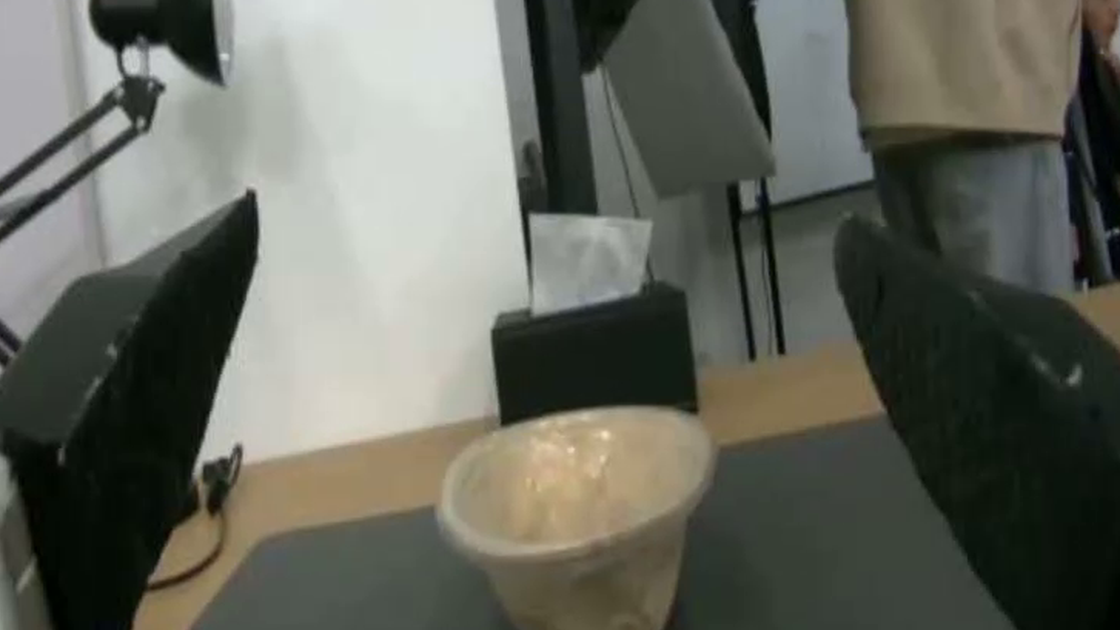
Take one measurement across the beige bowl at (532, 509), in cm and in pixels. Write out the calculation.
Physical size: about 13.7 cm
Opposite edges: (445, 483), (681, 554)
Apparent size = sqrt((681 - 445)^2 + (554 - 483)^2) = 246 px
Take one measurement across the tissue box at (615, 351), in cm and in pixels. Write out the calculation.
Physical size: about 19.7 cm
Opposite edges: (493, 360), (691, 346)
Apparent size = sqrt((691 - 493)^2 + (360 - 346)^2) = 198 px
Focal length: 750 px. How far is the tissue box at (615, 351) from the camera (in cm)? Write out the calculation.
Distance from the camera = focal length * physical size / apparent size = 750 * 19.7 / 198 = 74.6 cm
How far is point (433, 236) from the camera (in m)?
0.928
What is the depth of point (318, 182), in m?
0.936
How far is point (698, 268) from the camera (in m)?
2.917
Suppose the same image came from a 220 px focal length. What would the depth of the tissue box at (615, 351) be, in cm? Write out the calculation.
Distance from the camera = focal length * physical size / apparent size = 220 * 19.7 / 198 = 21.9 cm
